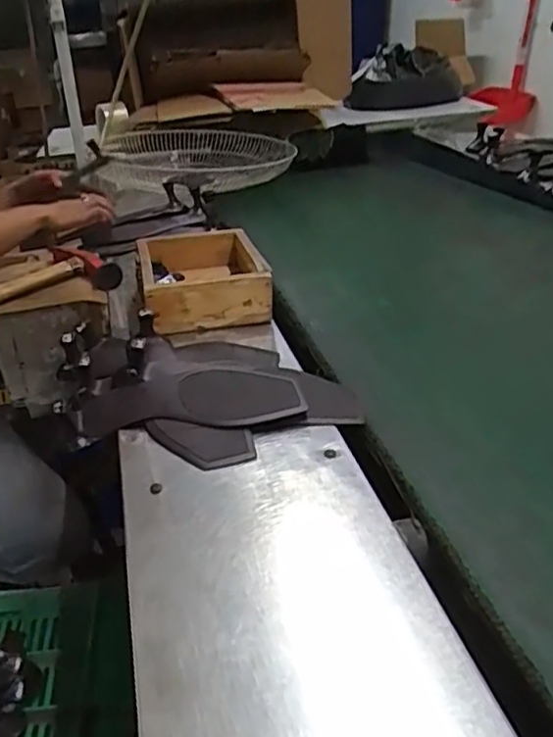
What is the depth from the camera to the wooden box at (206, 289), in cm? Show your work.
Edges: (143, 289), (272, 272)
Real size across the view ≈ 16.4 cm
Size in the image = sqrt((272 - 143)^2 + (289 - 272)^2) = 130 px
Focal length ≈ 650 px
Distance from the camera = focal length * real size / size in the image = 650 * 16.4 / 130 = 82.0 cm
